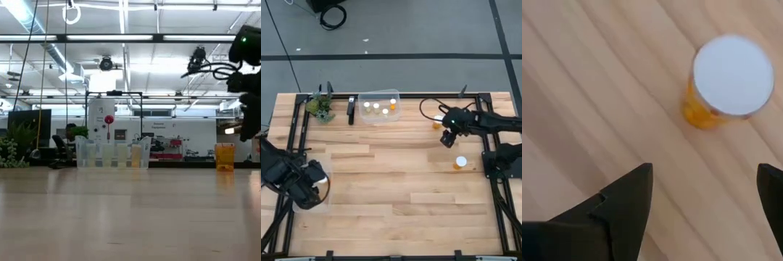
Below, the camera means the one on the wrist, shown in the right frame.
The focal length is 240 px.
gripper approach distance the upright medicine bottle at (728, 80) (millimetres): 31
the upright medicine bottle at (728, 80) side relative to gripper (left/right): right
